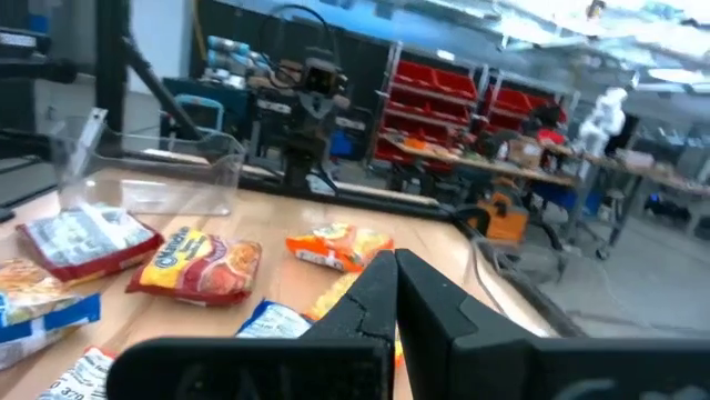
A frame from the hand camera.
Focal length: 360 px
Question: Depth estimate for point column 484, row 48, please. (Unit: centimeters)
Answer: I'd estimate 464.9 centimeters.

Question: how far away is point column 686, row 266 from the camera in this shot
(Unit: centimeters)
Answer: Close to 383.8 centimeters.

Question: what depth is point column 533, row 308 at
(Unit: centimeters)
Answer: Estimated at 51.4 centimeters.

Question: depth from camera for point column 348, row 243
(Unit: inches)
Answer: The depth is 19.7 inches.

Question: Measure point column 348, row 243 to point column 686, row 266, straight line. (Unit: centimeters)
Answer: Around 492.4 centimeters.

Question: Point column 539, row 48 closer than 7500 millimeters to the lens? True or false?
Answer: True

